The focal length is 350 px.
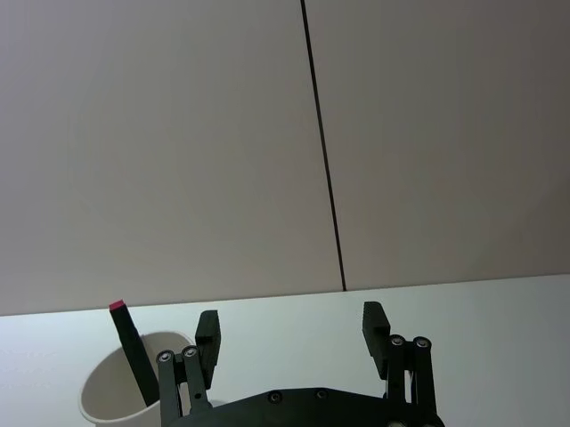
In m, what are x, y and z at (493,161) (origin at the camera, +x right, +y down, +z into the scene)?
(0.244, -0.061, 0.402)

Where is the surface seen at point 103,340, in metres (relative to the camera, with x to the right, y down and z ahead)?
(-0.262, 0.186, 0.510)

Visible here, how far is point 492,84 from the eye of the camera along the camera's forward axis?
368 millimetres

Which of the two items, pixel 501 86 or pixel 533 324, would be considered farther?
pixel 533 324

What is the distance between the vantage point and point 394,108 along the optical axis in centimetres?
39.4

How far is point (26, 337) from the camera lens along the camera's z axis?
0.54 metres

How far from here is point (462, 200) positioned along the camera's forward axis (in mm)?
428

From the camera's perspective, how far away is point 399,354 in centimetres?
14.7

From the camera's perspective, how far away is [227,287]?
0.54 m

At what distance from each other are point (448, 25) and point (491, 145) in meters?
0.14

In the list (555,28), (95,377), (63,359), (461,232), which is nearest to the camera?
(95,377)

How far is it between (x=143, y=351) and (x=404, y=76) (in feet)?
1.24

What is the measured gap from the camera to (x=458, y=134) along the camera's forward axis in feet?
1.30

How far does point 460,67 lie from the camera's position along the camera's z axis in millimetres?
366

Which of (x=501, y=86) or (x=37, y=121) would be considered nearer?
(x=501, y=86)

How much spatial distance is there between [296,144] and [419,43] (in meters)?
0.17

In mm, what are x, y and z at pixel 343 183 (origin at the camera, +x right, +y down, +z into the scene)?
(76, -38, 441)

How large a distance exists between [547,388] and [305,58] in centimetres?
40.9

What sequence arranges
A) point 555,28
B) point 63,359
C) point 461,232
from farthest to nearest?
point 63,359 → point 461,232 → point 555,28

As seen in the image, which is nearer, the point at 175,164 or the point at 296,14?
the point at 296,14

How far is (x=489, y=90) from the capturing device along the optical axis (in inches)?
14.60

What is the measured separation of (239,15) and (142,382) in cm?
37.5

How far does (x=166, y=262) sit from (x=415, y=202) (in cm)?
36.6
